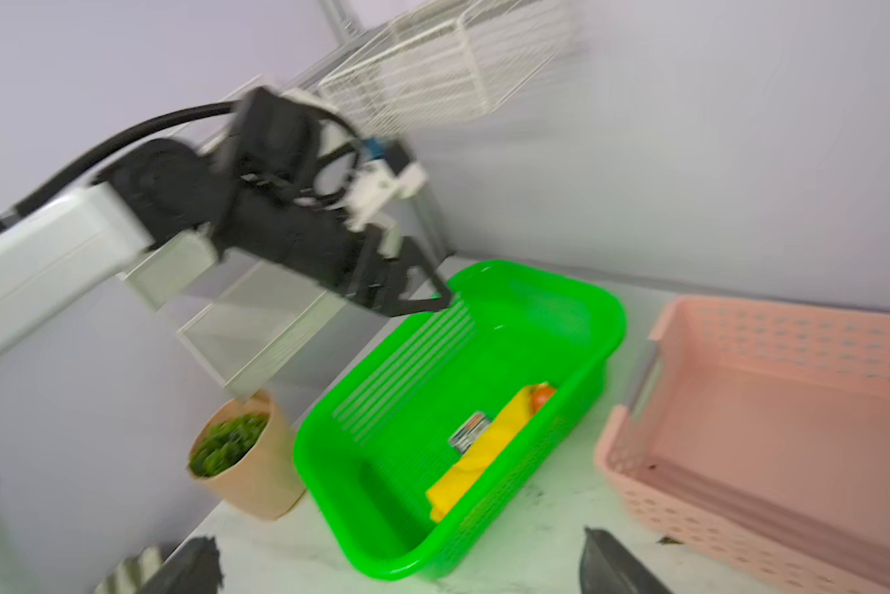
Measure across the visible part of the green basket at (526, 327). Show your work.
Real size ≈ 37.2 cm
Edge pixels: (337, 542), (563, 277)
Apparent size = √((563 - 337)² + (542 - 277)²) = 348 px
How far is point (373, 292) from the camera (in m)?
0.381
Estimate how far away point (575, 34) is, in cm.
49.9
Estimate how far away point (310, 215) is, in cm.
37.3
